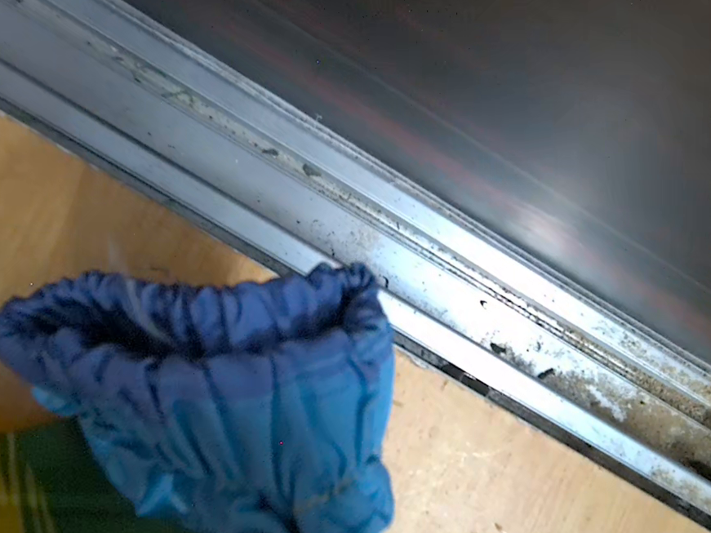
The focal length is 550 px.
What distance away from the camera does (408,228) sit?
22.6cm

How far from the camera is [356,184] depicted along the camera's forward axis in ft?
0.73

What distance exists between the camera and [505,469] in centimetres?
18.8

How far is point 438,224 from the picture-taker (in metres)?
0.23

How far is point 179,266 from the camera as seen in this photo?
16.3cm

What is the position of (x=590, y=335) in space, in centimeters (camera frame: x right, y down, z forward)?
(9.6, 2.6, 24.3)

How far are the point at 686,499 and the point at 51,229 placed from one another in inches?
9.33

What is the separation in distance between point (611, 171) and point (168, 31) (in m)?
0.16

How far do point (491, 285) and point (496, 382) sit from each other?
43 millimetres

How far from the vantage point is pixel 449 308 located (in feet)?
0.75

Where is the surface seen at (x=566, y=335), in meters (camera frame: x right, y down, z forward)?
(0.086, 0.027, 0.241)

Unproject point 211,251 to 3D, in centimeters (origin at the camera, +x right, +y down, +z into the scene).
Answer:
(-4.5, -0.4, 16.6)

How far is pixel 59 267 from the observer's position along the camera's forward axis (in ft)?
0.51

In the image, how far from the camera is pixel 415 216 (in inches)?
8.93

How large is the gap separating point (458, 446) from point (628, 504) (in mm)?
62

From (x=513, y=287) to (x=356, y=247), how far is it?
6.7 centimetres

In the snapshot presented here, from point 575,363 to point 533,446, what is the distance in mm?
65

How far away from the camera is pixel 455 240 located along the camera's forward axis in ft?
0.76
